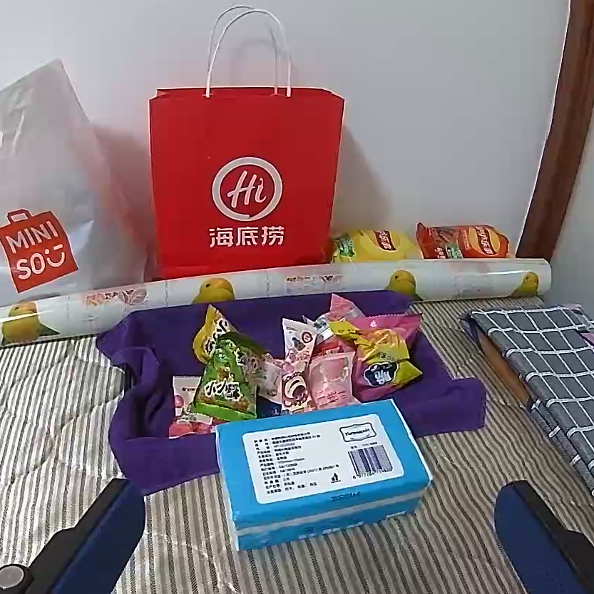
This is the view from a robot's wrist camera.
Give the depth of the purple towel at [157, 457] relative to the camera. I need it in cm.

Roughly 34.4 cm.

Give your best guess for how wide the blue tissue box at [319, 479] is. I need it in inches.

Just about 3.9 in.

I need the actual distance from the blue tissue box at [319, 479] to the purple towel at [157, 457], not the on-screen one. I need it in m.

I'd say 0.139 m.

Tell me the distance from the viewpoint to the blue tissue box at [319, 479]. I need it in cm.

Around 31.5 cm.

